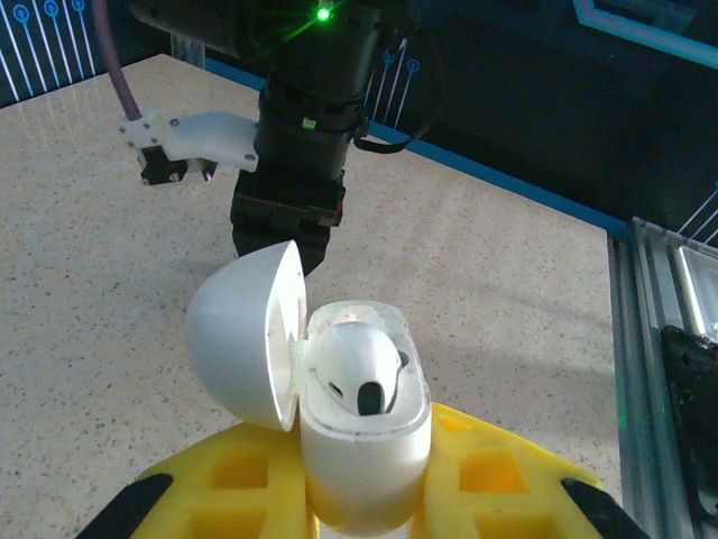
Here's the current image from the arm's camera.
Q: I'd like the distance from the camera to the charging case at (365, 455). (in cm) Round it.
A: 6 cm
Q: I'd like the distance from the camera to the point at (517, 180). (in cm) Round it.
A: 64 cm
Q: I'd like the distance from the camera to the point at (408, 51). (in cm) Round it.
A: 60 cm
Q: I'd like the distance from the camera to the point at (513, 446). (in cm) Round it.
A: 7 cm
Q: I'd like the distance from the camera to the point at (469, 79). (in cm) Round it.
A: 59 cm
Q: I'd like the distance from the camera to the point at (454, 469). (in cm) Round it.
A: 6 cm
